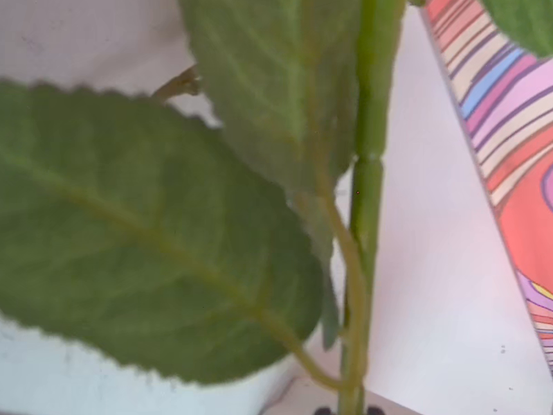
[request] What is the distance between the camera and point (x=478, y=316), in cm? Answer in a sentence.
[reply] From the viewpoint of this photo, point (x=478, y=316) is 40.5 cm away.
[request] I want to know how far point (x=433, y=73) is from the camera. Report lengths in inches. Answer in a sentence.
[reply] The camera sees point (x=433, y=73) at a depth of 11.9 in.
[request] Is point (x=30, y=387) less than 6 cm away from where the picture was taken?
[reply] no
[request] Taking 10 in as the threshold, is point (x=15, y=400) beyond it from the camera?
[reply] no
